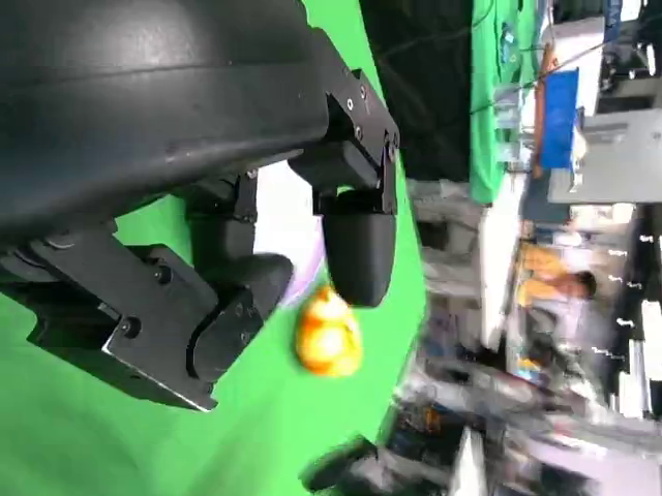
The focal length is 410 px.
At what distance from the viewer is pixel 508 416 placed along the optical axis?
240.1 centimetres

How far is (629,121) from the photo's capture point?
1.385 meters

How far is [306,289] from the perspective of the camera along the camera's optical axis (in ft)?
1.516

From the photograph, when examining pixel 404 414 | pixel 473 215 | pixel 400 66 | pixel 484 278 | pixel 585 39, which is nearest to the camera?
pixel 400 66

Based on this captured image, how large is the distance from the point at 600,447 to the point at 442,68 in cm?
240.1

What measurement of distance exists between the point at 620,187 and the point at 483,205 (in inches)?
19.96

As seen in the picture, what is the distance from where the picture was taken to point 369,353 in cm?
62.1

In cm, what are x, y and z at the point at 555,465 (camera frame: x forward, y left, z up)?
(260.2, -141.7, -140.3)

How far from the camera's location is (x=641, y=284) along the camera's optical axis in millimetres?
4630

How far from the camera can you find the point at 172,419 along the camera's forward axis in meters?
0.305

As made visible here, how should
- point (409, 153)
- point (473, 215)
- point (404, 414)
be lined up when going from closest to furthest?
point (409, 153) < point (404, 414) < point (473, 215)

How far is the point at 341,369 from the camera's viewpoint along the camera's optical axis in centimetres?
45.2

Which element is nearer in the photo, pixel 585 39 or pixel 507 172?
pixel 507 172

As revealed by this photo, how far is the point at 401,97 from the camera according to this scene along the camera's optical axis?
38.25 inches

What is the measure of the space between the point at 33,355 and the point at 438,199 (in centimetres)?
103.0

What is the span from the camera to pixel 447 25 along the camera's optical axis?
2.714 feet

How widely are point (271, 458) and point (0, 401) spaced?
27.2cm

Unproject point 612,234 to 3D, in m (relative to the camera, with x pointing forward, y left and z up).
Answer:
(5.019, -3.435, 0.196)

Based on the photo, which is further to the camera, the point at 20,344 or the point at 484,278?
the point at 484,278

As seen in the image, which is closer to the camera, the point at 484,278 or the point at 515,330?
the point at 484,278

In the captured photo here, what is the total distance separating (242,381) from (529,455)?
9.647 feet

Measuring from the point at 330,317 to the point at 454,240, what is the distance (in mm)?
2838

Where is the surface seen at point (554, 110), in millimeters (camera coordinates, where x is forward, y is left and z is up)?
(963, -520, 335)
